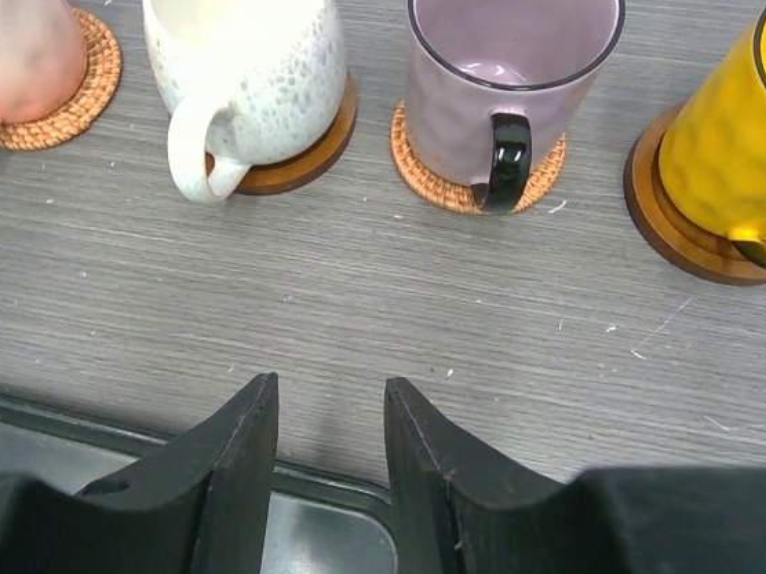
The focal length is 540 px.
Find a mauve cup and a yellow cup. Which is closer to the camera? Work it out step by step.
Mauve cup: at (504, 58), depth ≈ 30.0 cm
Yellow cup: at (722, 152), depth ≈ 23.5 cm
Compare the depths: 23.5 < 30.0
Answer: yellow cup
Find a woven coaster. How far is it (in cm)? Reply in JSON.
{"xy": [73, 117], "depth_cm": 32.5}
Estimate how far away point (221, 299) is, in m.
0.294
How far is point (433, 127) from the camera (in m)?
0.255
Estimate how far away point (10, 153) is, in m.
0.327
